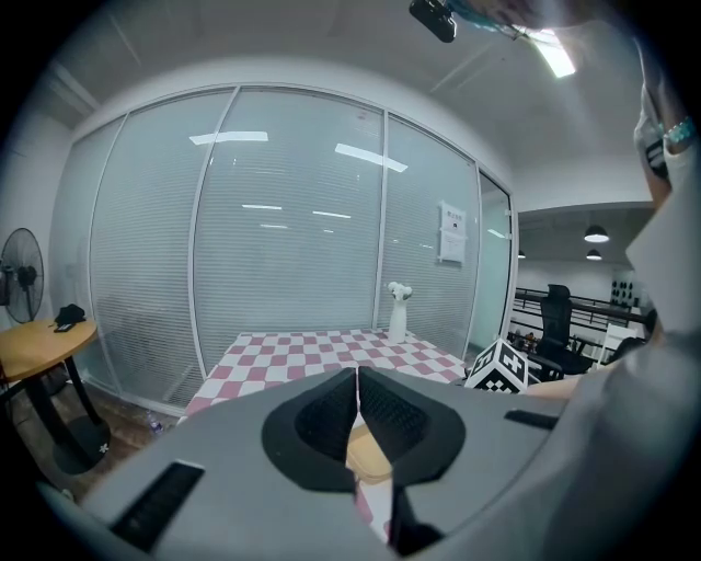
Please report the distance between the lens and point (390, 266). approx. 1053 millimeters
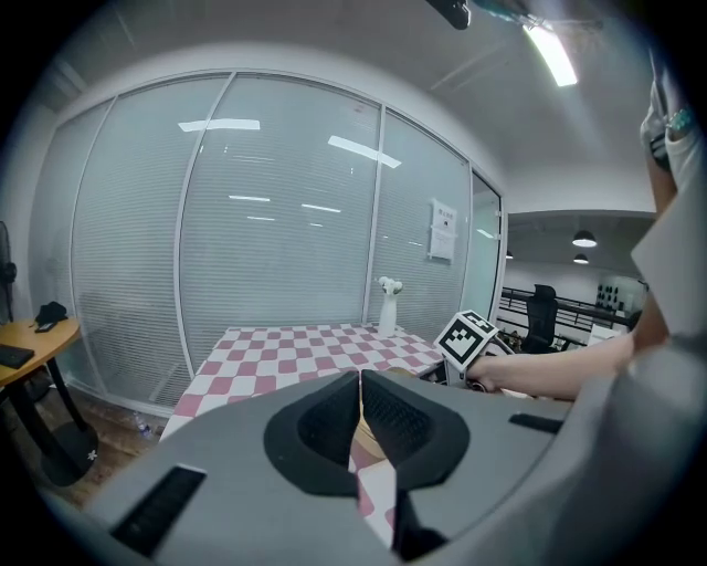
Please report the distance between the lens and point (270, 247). approx. 804 millimeters
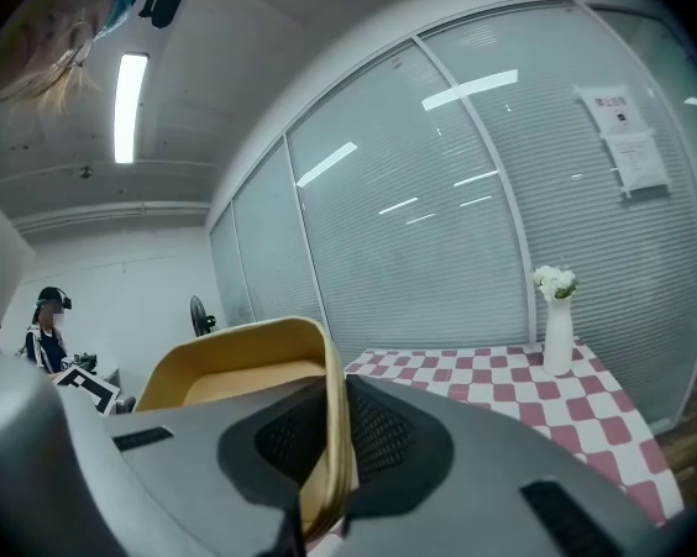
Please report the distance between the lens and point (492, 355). approx. 579 millimeters
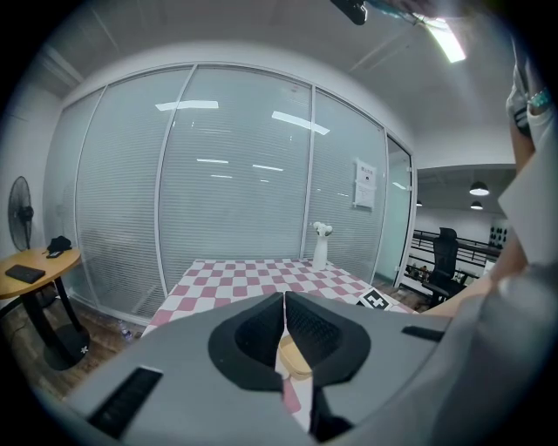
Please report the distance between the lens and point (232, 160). approx. 823 millimeters
